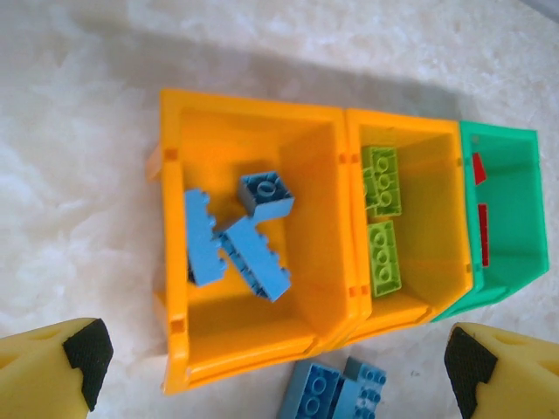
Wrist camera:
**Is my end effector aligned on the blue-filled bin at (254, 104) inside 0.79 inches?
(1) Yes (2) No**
(2)

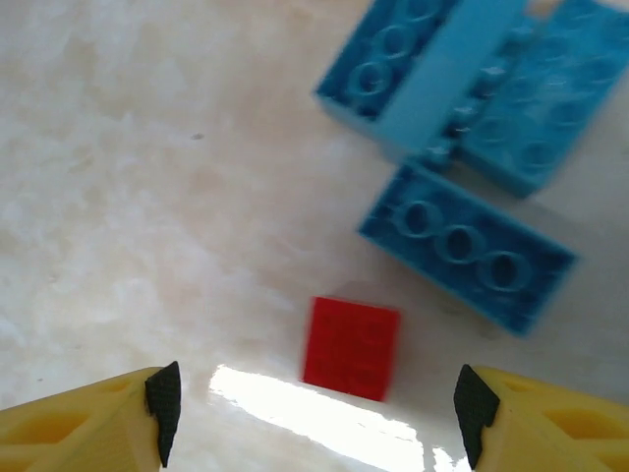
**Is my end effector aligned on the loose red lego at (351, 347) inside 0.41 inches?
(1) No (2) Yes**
(1)

